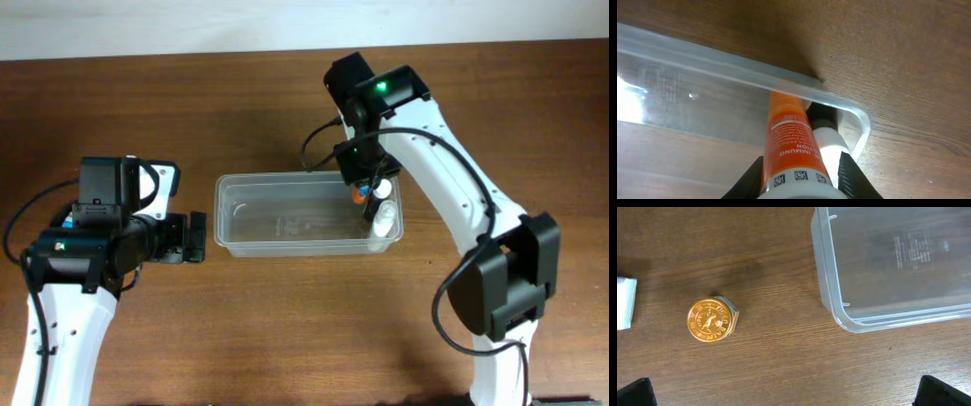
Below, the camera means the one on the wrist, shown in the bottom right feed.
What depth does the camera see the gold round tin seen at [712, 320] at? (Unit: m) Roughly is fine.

0.24 meters

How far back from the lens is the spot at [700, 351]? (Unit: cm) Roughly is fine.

29 centimeters

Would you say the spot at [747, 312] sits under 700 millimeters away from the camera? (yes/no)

yes

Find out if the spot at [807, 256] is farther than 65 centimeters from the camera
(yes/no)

no

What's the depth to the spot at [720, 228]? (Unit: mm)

288 millimeters

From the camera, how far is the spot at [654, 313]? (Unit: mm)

283 millimeters

